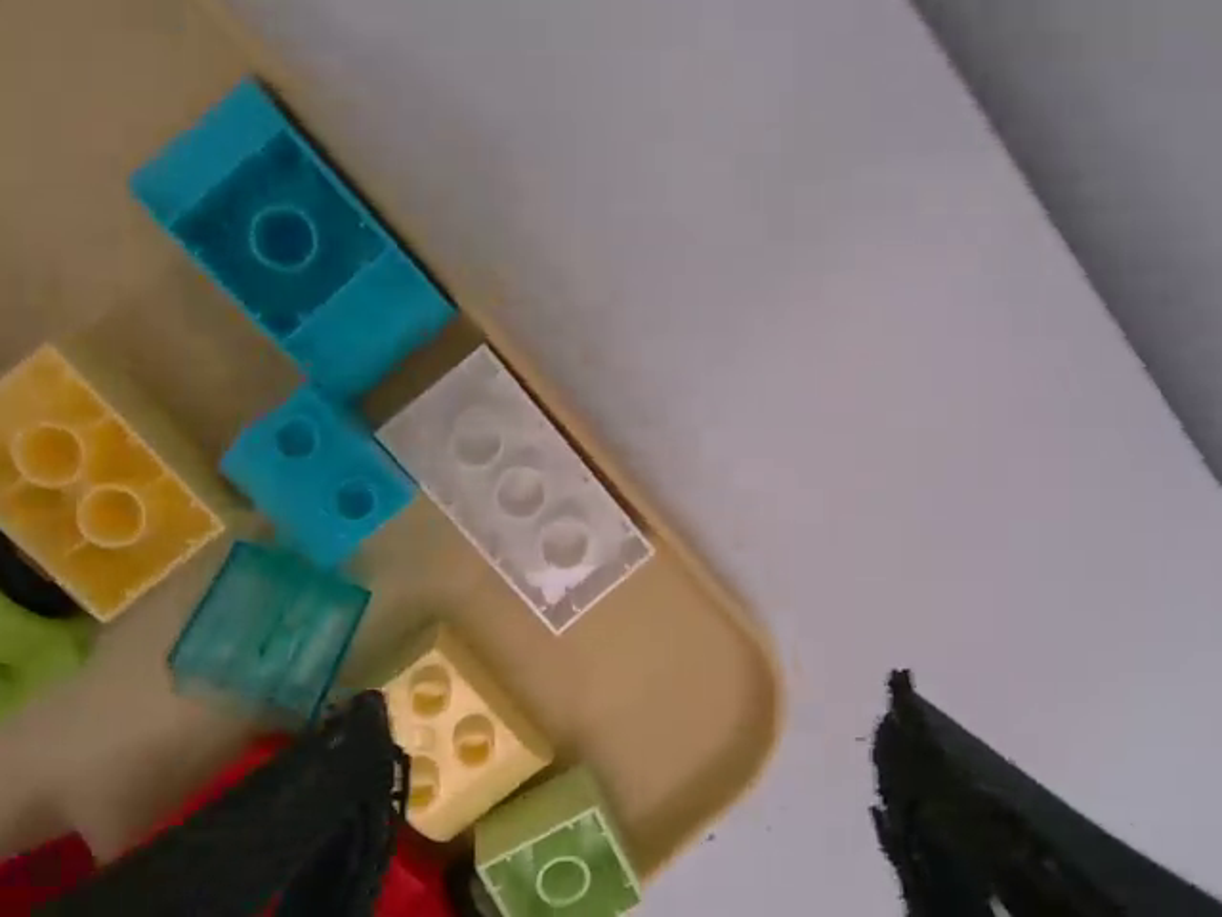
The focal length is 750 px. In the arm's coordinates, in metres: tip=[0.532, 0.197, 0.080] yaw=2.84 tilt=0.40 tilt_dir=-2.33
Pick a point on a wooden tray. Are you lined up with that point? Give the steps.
Wooden tray: pixel (736, 767)
Where the gripper would land: (564, 573)
Error right in the image ≈ 0.048 m
Error up in the image ≈ -0.060 m
Image right, in the arm's axes = (cos(yaw), sin(yaw)) = (cos(2.84), sin(2.84)) = (-0.955, 0.297)
Image up, in the arm's axes = (-sin(yaw), cos(yaw)) = (-0.297, -0.955)
Move = error right · image right + error up · image up = 0.048 · (-0.955, 0.297) + (-0.060) · (-0.297, -0.955) = (-0.028, 0.072) m
Target = tip + move = (0.532, 0.197) + (-0.028, 0.072) = (0.504, 0.269) m
Length of the move = √((-0.028)² + 0.072²) = 0.077 m
Lined up (within 0.02 m)? 0.077 ≥ 0.02, so no
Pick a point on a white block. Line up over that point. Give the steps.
White block: pixel (512, 491)
Where the gripper would land: (564, 573)
Error right in the image ≈ -0.012 m
Error up in the image ≈ 0.020 m
Image right, in the arm's axes = (cos(yaw), sin(yaw)) = (cos(2.84), sin(2.84)) = (-0.955, 0.297)
Image up, in the arm's axes = (-sin(yaw), cos(yaw)) = (-0.297, -0.955)
Move = error right · image right + error up · image up = -0.012 · (-0.955, 0.297) + 0.020 · (-0.297, -0.955) = (0.006, -0.023) m
Target = tip + move = (0.532, 0.197) + (0.006, -0.023) = (0.538, 0.174) m
Length of the move = √(0.006² + (-0.023)²) = 0.024 m
Already lined up (within 0.02 m)? 0.024 ≥ 0.02, so no
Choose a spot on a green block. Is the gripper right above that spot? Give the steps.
Green block: pixel (560, 853)
Where the gripper would land: (564, 573)
Error right in the image ≈ -0.003 m
Error up in the image ≈ -0.069 m
Image right, in the arm's axes = (cos(yaw), sin(yaw)) = (cos(2.84), sin(2.84)) = (-0.955, 0.297)
Image up, in the arm's axes = (-sin(yaw), cos(yaw)) = (-0.297, -0.955)
Move = error right · image right + error up · image up = -0.003 · (-0.955, 0.297) + (-0.069) · (-0.297, -0.955) = (0.023, 0.065) m
Target = tip + move = (0.532, 0.197) + (0.023, 0.065) = (0.555, 0.262) m
Length of the move = √(0.023² + 0.065²) = 0.069 m
Lined up (within 0.02 m)? 0.069 ≥ 0.02, so no
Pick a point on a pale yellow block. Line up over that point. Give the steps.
Pale yellow block: pixel (459, 734)
Where the gripper would land: (564, 573)
Error right in the image ≈ -0.026 m
Error up in the image ≈ -0.036 m
Image right, in the arm's axes = (cos(yaw), sin(yaw)) = (cos(2.84), sin(2.84)) = (-0.955, 0.297)
Image up, in the arm's axes = (-sin(yaw), cos(yaw)) = (-0.297, -0.955)
Move = error right · image right + error up · image up = -0.026 · (-0.955, 0.297) + (-0.036) · (-0.297, -0.955) = (0.036, 0.027) m
Target = tip + move = (0.532, 0.197) + (0.036, 0.027) = (0.568, 0.224) m
Length of the move = √(0.036² + 0.027²) = 0.045 m
Already lined up (within 0.02 m)? 0.045 ≥ 0.02, so no
